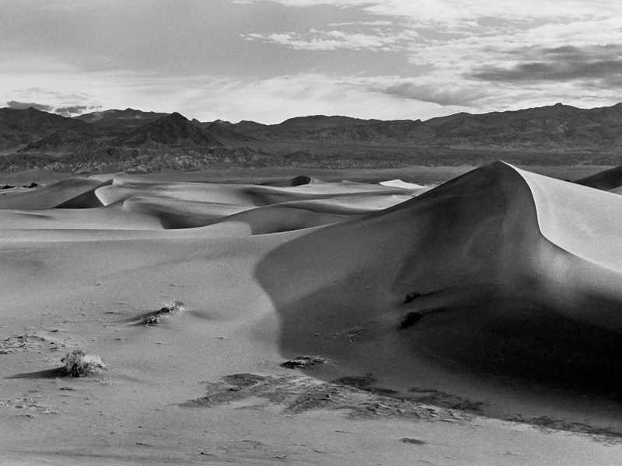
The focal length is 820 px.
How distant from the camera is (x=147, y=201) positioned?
5054 cm

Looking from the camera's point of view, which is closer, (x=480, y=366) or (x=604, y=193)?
(x=480, y=366)

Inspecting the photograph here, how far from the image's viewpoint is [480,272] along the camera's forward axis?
685 inches

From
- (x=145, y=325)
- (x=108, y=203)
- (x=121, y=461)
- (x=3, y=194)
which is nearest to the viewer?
(x=121, y=461)

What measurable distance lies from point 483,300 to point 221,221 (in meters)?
23.2

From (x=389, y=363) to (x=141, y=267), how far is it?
10.5m

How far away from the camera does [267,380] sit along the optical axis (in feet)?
43.6

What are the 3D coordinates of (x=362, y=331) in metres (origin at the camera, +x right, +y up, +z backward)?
(1.04, -1.98, -16.52)

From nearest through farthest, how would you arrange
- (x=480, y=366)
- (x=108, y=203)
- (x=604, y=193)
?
(x=480, y=366), (x=604, y=193), (x=108, y=203)

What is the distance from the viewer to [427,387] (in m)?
13.2

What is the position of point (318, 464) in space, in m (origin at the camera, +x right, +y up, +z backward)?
(0.08, -2.51, -8.91)

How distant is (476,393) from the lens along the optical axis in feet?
42.5

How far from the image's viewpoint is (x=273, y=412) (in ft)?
37.5

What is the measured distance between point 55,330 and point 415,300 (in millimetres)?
7487

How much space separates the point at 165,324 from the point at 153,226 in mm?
27697

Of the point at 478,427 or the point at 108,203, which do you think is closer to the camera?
the point at 478,427

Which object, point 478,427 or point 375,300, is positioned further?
point 375,300

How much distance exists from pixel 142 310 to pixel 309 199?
97.1 feet

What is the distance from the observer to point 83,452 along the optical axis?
906 cm

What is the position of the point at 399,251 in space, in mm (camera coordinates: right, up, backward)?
(2251, -466, -20901)

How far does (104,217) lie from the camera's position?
154 ft

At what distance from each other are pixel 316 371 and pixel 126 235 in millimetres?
19269

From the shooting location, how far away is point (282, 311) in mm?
18413
